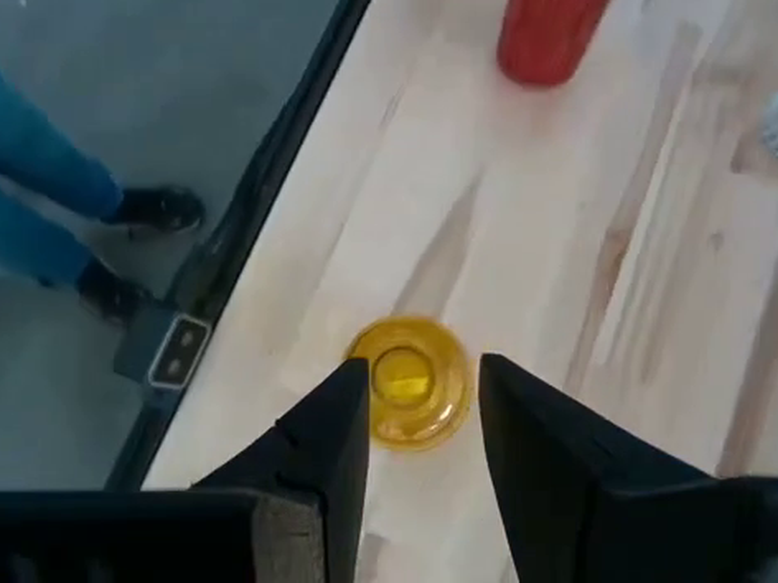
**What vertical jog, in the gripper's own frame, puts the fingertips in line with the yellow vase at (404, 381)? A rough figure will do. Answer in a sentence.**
For the arm to point straight at the yellow vase at (404, 381), its up/down shift in the gripper frame is 5cm down.

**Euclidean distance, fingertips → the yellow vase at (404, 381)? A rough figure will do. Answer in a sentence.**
The separation between the fingertips and the yellow vase at (404, 381) measures 11cm.

